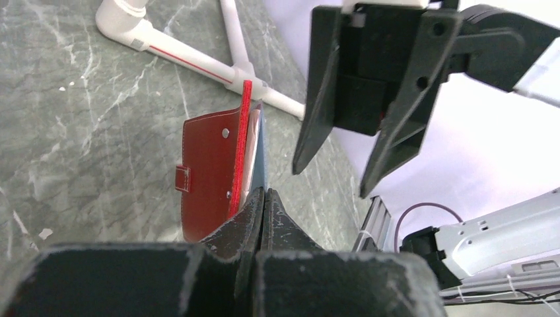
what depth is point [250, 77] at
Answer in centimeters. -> 42.1 cm
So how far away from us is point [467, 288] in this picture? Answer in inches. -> 27.4 in
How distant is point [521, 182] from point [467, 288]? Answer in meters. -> 0.291 m
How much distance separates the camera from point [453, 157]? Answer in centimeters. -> 64.0 cm
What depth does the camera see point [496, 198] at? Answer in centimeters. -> 62.5 cm
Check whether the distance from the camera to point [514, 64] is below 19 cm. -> no
